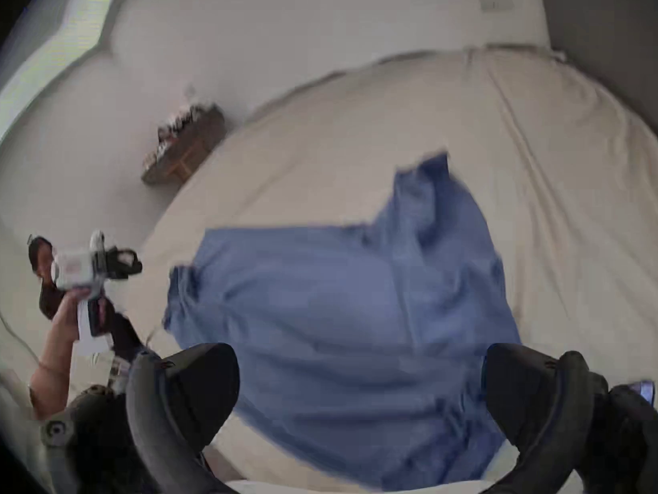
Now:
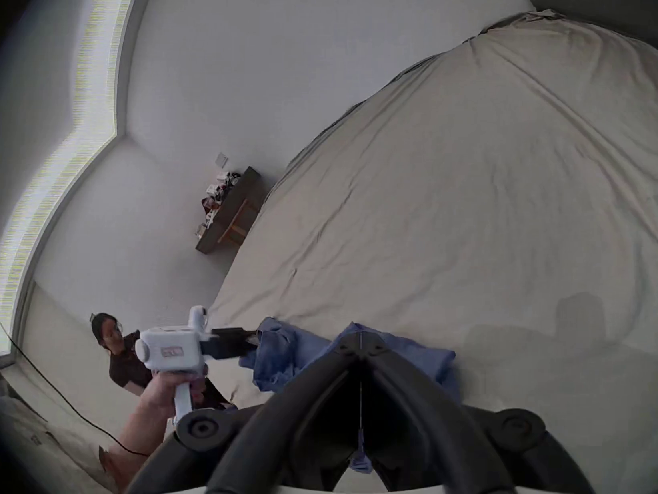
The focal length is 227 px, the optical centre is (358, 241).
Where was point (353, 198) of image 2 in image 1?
[299, 167]
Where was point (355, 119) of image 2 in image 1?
[331, 88]
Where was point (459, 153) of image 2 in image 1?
[407, 155]
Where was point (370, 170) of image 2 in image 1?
[323, 144]
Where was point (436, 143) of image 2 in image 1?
[391, 138]
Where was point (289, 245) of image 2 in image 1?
[229, 196]
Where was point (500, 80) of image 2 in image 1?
[478, 99]
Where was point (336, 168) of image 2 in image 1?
[294, 131]
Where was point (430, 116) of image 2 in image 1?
[397, 110]
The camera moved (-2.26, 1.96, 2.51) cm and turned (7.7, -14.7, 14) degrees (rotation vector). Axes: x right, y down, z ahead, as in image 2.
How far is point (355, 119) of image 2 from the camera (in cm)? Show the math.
Match in image 1: (331, 88)
Lens distortion: too large to triangulate
Depth: about 102.0 cm
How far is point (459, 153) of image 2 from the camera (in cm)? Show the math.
Match in image 1: (407, 155)
Lens distortion: too large to triangulate
Depth: about 36.8 cm
